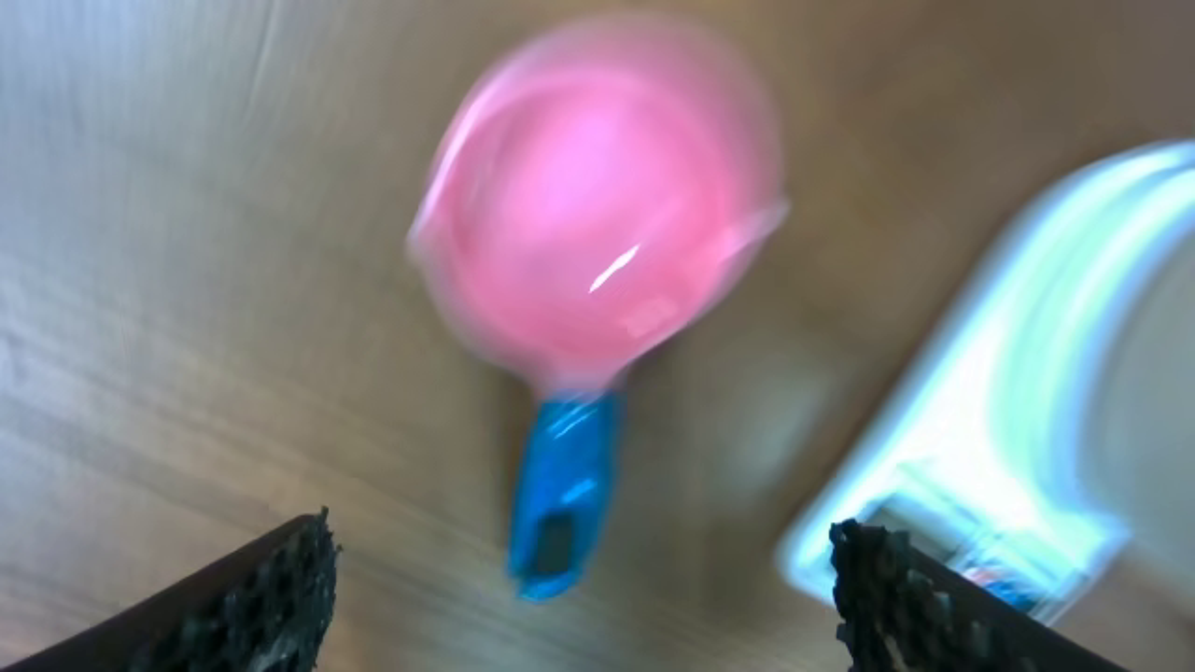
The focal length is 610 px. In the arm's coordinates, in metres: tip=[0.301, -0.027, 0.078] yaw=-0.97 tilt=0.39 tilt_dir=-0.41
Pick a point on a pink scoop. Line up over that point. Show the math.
Pink scoop: pixel (604, 204)
Spot straight below the gripper: (492, 376)
Gap right in the image ≈ 0.029 m
Gap up in the image ≈ 0.050 m
Image right, in the arm's axes = (cos(yaw), sin(yaw)) = (cos(-0.97), sin(-0.97)) = (0.565, -0.825)
Image up, in the arm's axes = (-sin(yaw), cos(yaw)) = (0.825, 0.565)
Move = gap right × image right + gap up × image up = 0.029 × (0.565, -0.825) + 0.050 × (0.825, 0.565) = (0.058, 0.004) m
Target = tip + move = (0.301, -0.027) + (0.058, 0.004) = (0.359, -0.023) m
Length of the move = √(0.058² + 0.004²) = 0.058 m
Lined up to begin with (within 0.02 m)? 0.058 ≥ 0.02, so no
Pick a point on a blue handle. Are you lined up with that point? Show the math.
Blue handle: pixel (566, 476)
Spot straight below the gripper: (492, 376)
Gap right in the image ≈ 0.016 m
Gap up in the image ≈ -0.023 m
Image right, in the arm's axes = (cos(yaw), sin(yaw)) = (cos(-0.97), sin(-0.97)) = (0.565, -0.825)
Image up, in the arm's axes = (-sin(yaw), cos(yaw)) = (0.825, 0.565)
Move = gap right × image right + gap up × image up = 0.016 × (0.565, -0.825) + (-0.023) × (0.825, 0.565) = (-0.010, -0.026) m
Target = tip + move = (0.301, -0.027) + (-0.010, -0.026) = (0.291, -0.053) m
Length of the move = √((-0.010)² + (-0.026)²) = 0.028 m
Lined up (within 0.02 m)? 0.028 ≥ 0.02, so no
